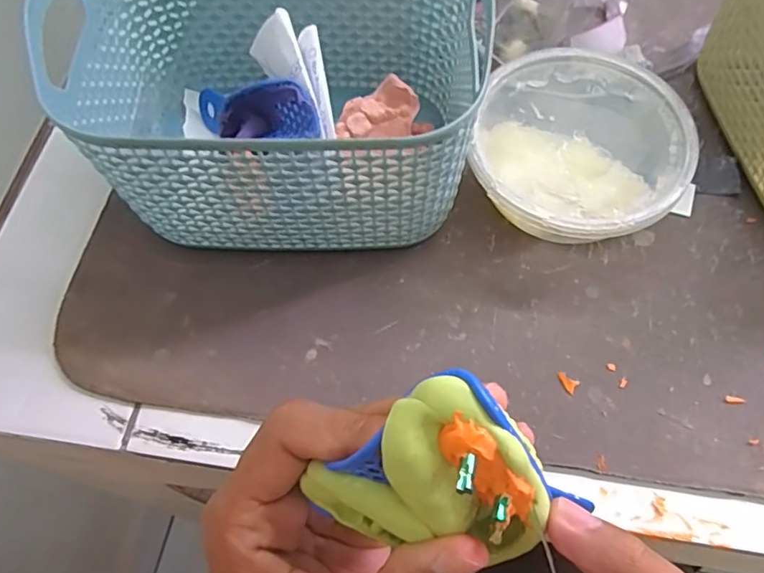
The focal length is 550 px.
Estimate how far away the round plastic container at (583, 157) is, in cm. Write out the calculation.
Endpoints: (469, 148), (699, 148)
True span ≈ 11.2 cm
Apparent span = 699 - 469 = 230 px
Distance from the camera = focal length × true span / apparent span = 550 × 11.2 / 230 = 26.8 cm
